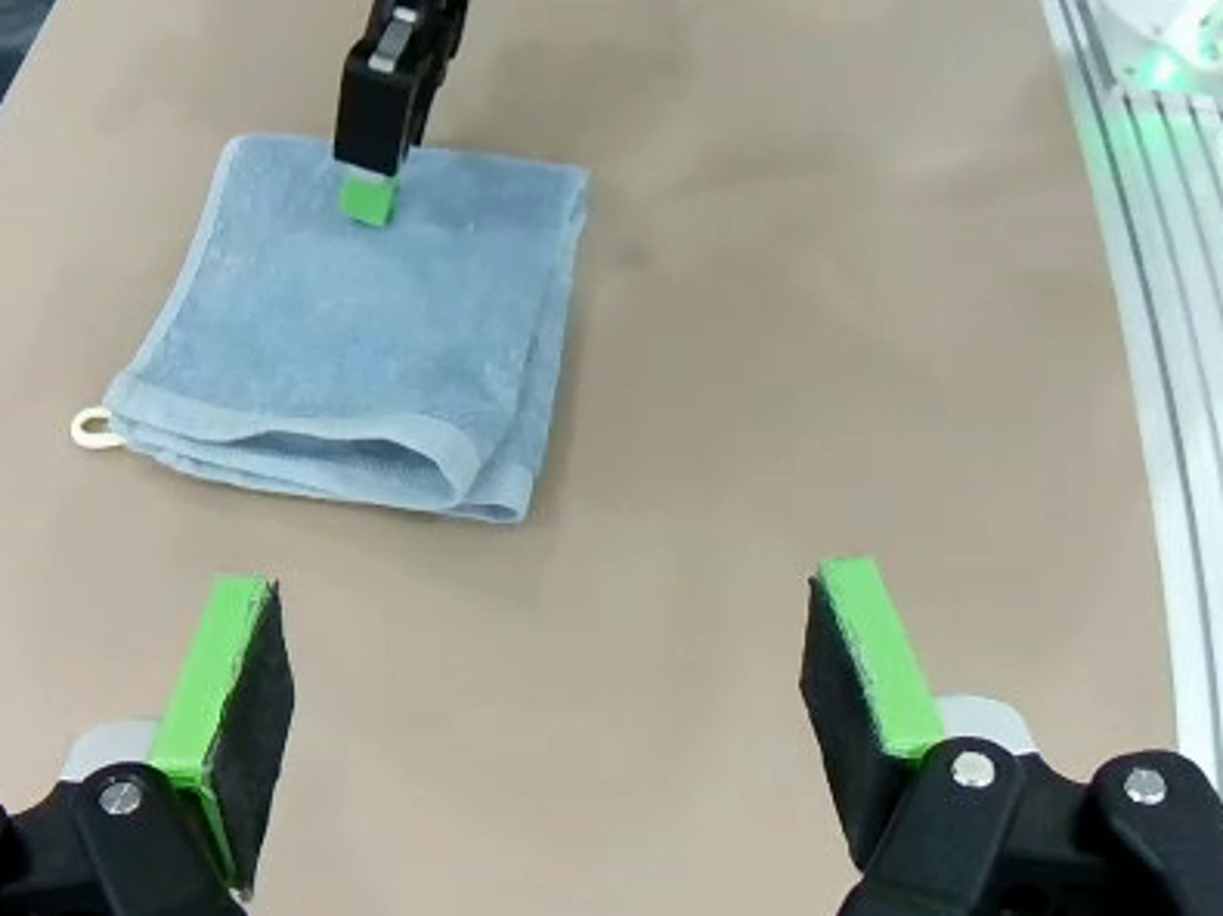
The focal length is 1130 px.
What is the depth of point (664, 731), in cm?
39.9
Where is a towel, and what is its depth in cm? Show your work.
Location: (332, 357)
Edge pixels: (174, 294), (560, 349)
Apparent size = √((560 − 174)² + (349 − 294)²) = 390 px
Real size ≈ 18.2 cm
Depth = focal length × real size / apparent size = 1130 × 18.2 / 390 = 52.7 cm
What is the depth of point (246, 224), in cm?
53.0
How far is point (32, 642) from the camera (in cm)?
41.7
